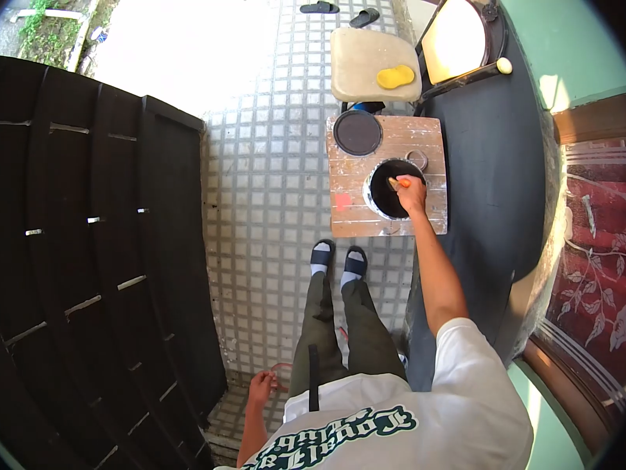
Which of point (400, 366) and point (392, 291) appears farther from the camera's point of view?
point (392, 291)

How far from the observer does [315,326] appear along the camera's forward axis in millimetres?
798

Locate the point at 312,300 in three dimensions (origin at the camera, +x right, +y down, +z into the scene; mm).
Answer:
(-1, 283, 1015)

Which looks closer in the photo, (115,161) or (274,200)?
(115,161)

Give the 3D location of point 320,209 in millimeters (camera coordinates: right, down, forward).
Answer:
(43, -134, 1289)

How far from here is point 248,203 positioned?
1.328 meters

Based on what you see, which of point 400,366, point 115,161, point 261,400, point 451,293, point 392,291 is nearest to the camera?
point 451,293

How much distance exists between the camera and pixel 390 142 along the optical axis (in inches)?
31.37

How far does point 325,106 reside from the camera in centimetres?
120.6

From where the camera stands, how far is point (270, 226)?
4.362 feet

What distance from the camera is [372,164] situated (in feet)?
2.663

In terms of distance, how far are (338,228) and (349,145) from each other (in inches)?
11.88

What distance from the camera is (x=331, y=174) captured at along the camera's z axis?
2.755ft

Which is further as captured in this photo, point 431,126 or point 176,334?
point 176,334

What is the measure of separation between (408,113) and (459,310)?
1194mm

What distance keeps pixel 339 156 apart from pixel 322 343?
64.2 cm

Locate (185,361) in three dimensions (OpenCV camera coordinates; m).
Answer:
(-0.682, 0.689, 1.041)

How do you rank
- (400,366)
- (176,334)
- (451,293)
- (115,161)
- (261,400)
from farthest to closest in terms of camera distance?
(176,334), (115,161), (400,366), (261,400), (451,293)

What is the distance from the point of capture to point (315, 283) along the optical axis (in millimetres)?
1147

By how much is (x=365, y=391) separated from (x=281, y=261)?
0.942 meters

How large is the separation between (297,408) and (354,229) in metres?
0.617

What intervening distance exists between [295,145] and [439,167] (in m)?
0.779

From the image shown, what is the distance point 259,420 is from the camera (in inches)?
18.39
